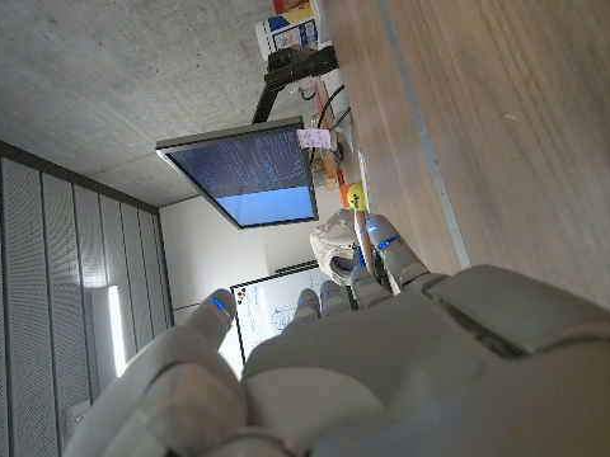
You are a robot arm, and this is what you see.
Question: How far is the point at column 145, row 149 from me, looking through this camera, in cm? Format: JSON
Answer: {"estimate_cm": 167.1}

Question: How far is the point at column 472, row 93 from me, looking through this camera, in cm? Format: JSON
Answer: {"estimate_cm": 18.8}

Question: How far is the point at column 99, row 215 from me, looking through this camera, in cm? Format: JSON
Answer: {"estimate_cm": 189.6}

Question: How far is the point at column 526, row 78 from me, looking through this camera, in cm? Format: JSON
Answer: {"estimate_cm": 14.4}

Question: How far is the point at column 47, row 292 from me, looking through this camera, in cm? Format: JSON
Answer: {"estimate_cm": 143.1}

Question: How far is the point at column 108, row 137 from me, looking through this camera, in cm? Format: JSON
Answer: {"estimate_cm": 151.0}

